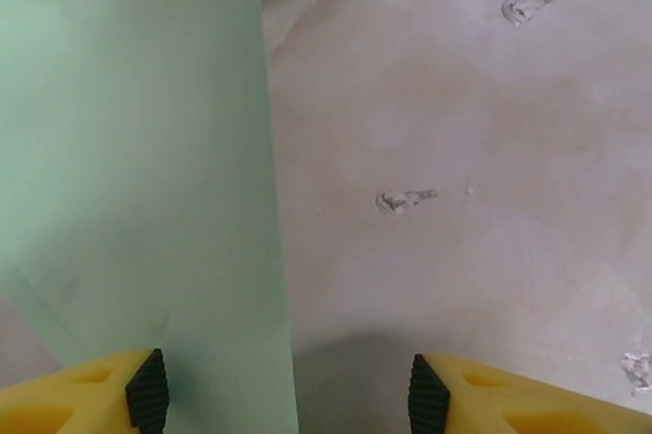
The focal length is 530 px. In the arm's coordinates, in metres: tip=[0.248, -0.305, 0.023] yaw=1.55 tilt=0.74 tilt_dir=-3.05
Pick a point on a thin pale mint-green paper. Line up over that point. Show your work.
Thin pale mint-green paper: at (98, 103)
Going straight down, the gripper lands at: (293, 373)
Error right in the image ≈ -0.045 m
Error up in the image ≈ 0.058 m
Image right, in the arm's axes = (cos(yaw), sin(yaw)) = (cos(1.55), sin(1.55)) = (0.021, 1.000)
Image up, in the arm's axes = (-sin(yaw), cos(yaw)) = (-1.000, 0.021)
Move = error right × image right + error up × image up = -0.045 × (0.021, 1.000) + 0.058 × (-1.000, 0.021) = (-0.059, -0.044) m
New position = tip + move = (0.248, -0.305) + (-0.059, -0.044) = (0.189, -0.349) m
Length of the move = √((-0.059)² + (-0.044)²) = 0.074 m
Already lined up (within 0.02 m)? 0.074 ≥ 0.02, so no
